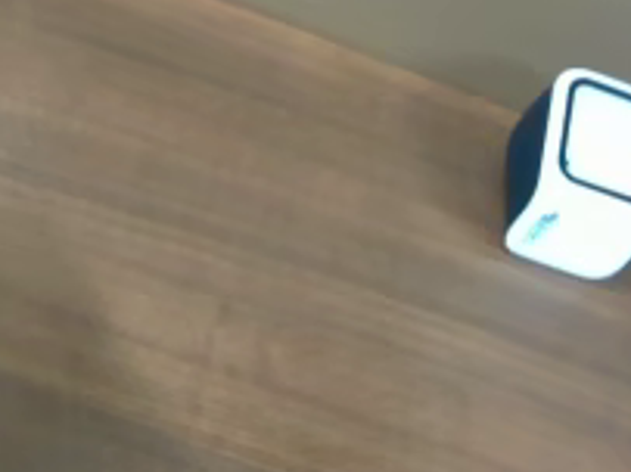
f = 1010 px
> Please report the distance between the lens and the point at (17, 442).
about 0.53 metres
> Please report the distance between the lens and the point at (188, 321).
about 0.62 metres
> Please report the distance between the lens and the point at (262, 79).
about 0.78 metres
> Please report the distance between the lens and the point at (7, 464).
about 0.52 metres
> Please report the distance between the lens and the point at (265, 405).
about 0.61 metres
